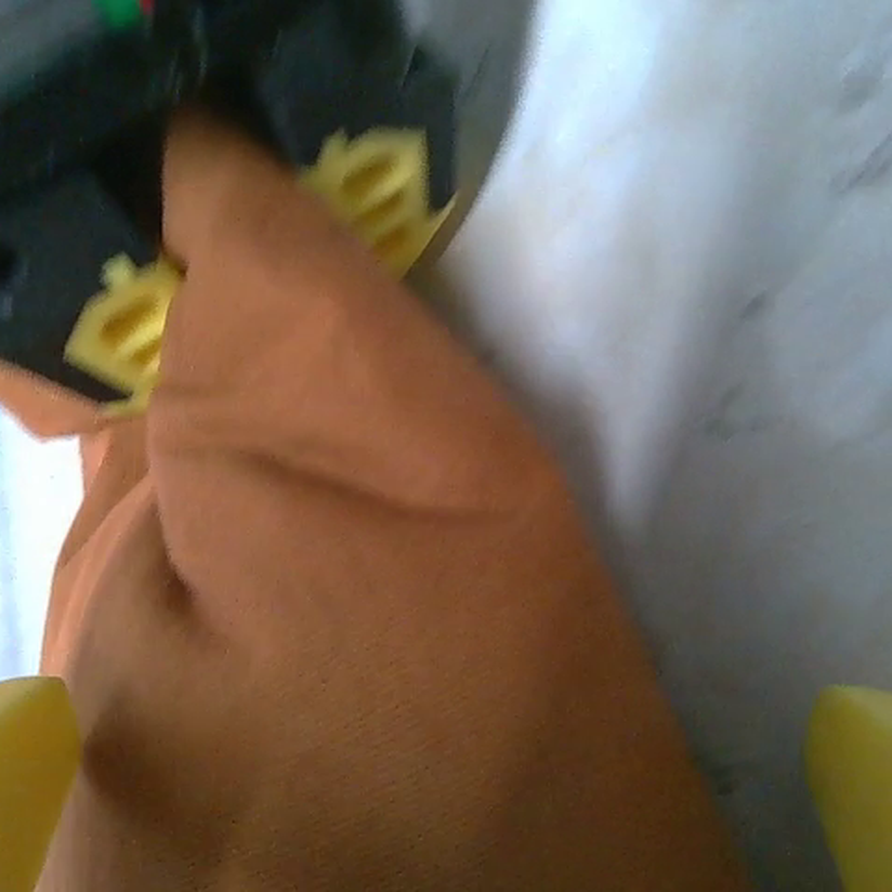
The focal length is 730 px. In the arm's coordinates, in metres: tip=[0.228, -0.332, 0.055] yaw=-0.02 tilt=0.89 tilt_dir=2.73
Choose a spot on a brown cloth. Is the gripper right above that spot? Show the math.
Brown cloth: at (342, 642)
Spot straight below the gripper: (441, 719)
Offset right in the image ~ -0.008 m
Offset up in the image ~ 0.011 m
Image right, in the arm's axes = (cos(yaw), sin(yaw)) = (cos(-0.02), sin(-0.02)) = (1.000, -0.020)
Image up, in the arm's axes = (-sin(yaw), cos(yaw)) = (0.020, 1.000)
Move = offset right * image right + offset up * image up = -0.008 * (1.000, -0.020) + 0.011 * (0.020, 1.000) = (-0.008, 0.011) m
New position = tip + move = (0.228, -0.332) + (-0.008, 0.011) = (0.220, -0.321) m
Length of the move = sqrt((-0.008)**2 + 0.011**2) = 0.014 m
Lined up (within 0.02 m)? 0.014 < 0.02, so yes
